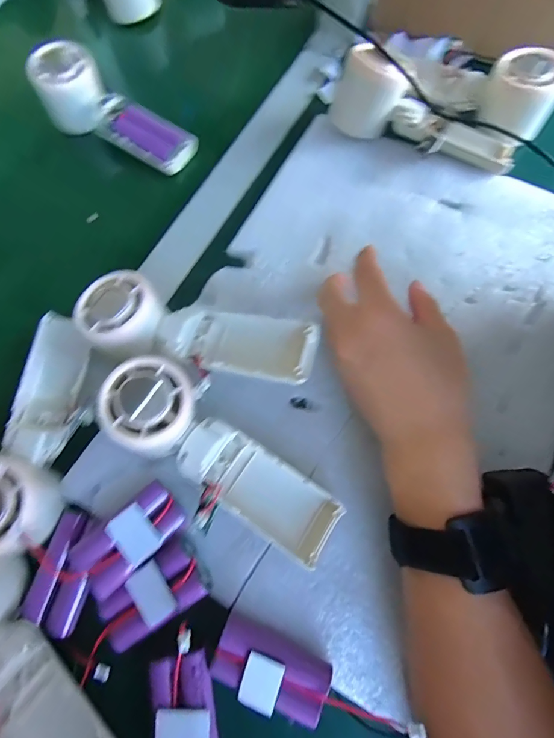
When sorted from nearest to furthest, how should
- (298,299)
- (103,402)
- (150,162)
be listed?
1. (103,402)
2. (298,299)
3. (150,162)

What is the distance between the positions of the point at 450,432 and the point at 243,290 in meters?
0.182

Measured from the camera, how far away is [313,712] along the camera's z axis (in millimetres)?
221

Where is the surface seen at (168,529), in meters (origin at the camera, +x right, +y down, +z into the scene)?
(-0.069, 0.101, 0.241)

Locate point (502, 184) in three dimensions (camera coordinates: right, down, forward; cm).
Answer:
(19.6, -16.2, 34.2)

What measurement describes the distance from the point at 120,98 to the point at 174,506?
1.230 ft

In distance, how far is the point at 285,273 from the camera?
314 millimetres

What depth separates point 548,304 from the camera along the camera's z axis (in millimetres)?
301

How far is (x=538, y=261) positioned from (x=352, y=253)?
0.146 meters

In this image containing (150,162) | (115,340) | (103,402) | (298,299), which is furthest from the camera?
(150,162)

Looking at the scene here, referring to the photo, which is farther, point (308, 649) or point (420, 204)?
point (420, 204)

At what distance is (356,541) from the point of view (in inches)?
10.14

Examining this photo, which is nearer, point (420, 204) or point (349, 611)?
point (349, 611)

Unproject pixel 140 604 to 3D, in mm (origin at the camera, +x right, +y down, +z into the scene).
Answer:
(-83, 140, 228)

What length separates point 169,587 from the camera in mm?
231

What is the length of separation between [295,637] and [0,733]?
171 mm

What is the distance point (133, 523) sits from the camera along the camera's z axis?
0.766 ft

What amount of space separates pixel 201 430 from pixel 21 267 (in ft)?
2.945

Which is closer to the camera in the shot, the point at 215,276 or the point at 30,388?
the point at 30,388

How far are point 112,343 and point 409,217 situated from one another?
0.865ft

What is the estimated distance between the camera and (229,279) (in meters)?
0.314

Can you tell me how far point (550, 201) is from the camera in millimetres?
339

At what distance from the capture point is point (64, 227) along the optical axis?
89.4 centimetres
